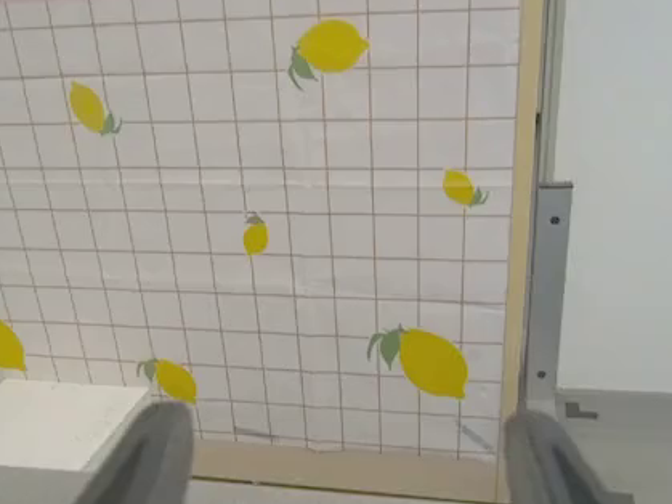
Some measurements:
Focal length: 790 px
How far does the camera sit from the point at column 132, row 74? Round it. 88cm
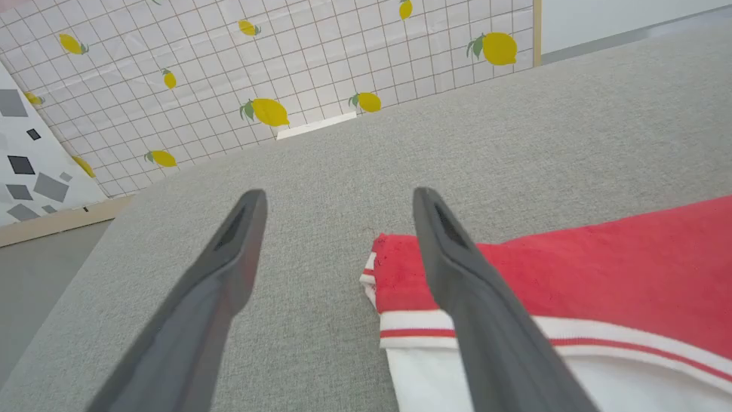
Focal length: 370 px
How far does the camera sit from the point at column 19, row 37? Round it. 72cm
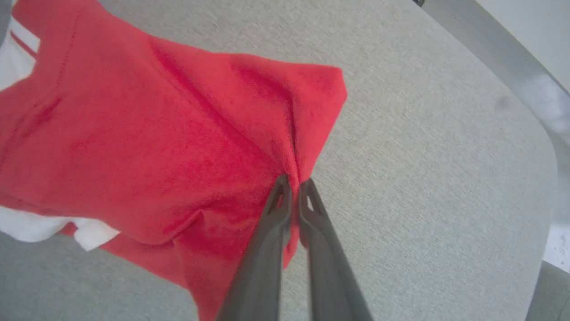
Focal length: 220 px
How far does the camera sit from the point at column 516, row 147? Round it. 25cm
